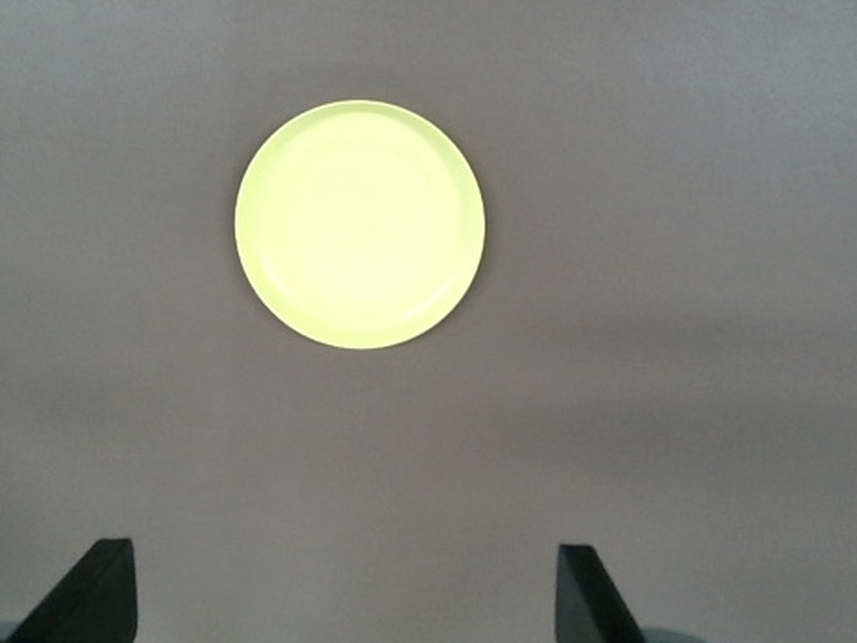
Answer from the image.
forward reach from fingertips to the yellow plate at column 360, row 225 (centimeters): 39.4
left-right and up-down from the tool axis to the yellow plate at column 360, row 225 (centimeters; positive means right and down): (-1.7, -7.3)
